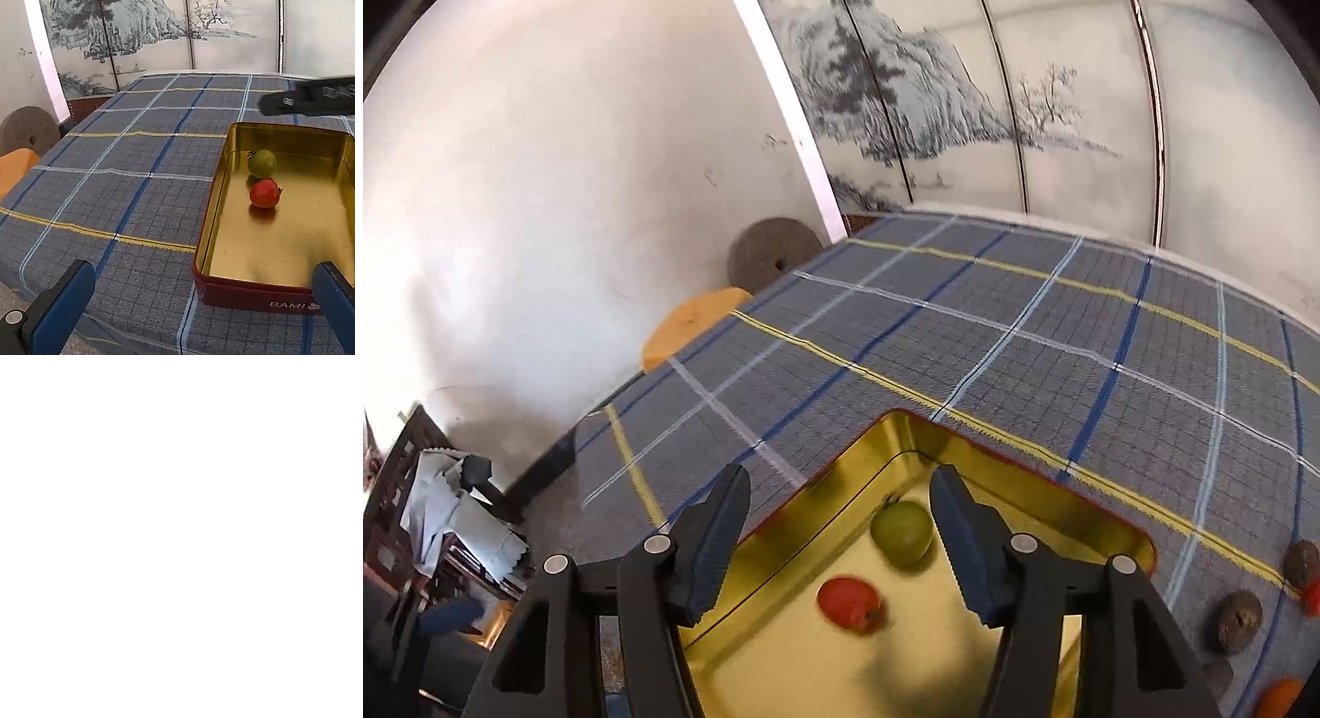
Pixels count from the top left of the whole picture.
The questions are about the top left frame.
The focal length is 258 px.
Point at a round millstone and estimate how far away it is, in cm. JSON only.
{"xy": [28, 131], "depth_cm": 131.4}
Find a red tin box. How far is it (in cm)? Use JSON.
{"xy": [290, 299], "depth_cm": 17.6}
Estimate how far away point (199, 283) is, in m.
0.19
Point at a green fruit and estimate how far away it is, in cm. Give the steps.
Pixel: (262, 162)
Endpoints: (247, 164), (276, 164)
Apparent size = 276 - 247 = 29 px
Physical size ~ 3.8 cm
Depth = focal length * physical size / apparent size = 258 * 3.8 / 29 = 33.8 cm
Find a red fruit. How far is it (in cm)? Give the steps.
Pixel: (264, 193)
Endpoints: (249, 194), (281, 194)
Apparent size = 281 - 249 = 32 px
Physical size ~ 3.6 cm
Depth = focal length * physical size / apparent size = 258 * 3.6 / 32 = 29.0 cm
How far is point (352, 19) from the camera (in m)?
0.70
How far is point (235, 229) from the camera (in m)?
0.27
